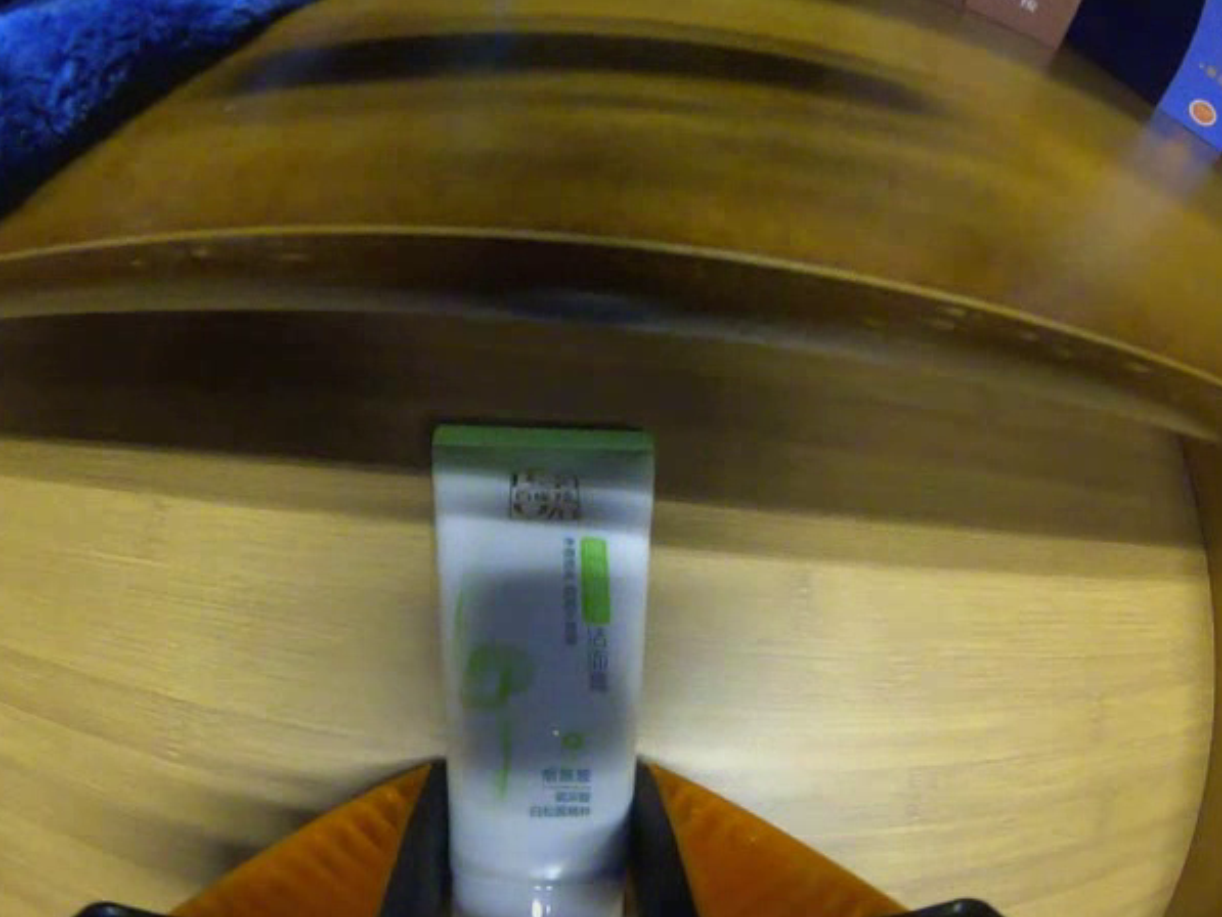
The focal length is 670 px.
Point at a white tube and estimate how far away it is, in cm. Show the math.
Position in the image: (541, 488)
Edge pixels: (447, 705), (635, 705)
Span in the image = 635 - 447 = 188 px
Real span: about 3.7 cm
Distance from the camera = focal length * real span / span in the image = 670 * 3.7 / 188 = 13.2 cm
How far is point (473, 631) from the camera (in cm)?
12.9
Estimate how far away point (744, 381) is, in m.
0.189
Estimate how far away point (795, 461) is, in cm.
18.2
